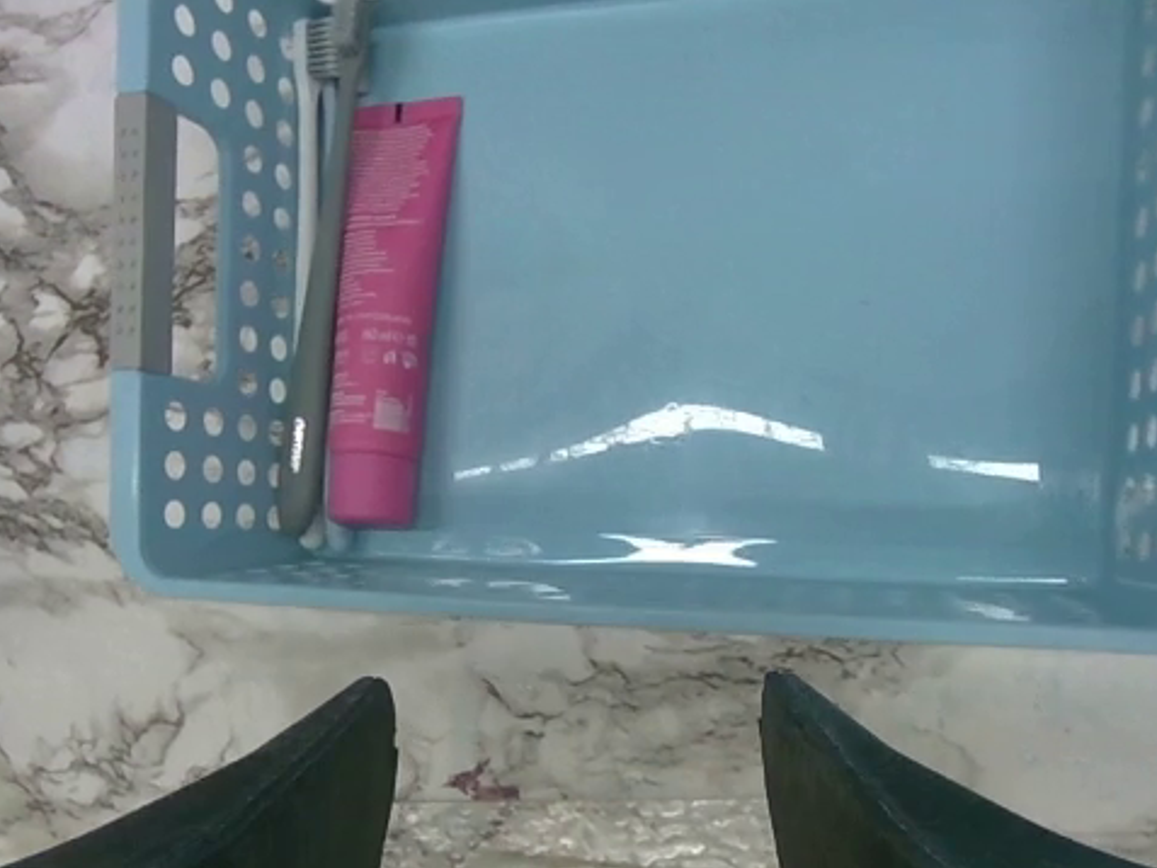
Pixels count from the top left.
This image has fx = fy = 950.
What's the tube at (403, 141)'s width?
About 3.1 cm.
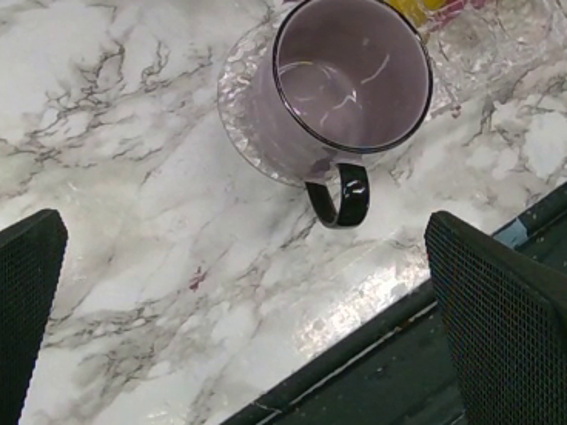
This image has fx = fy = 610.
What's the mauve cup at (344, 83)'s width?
About 8.2 cm.
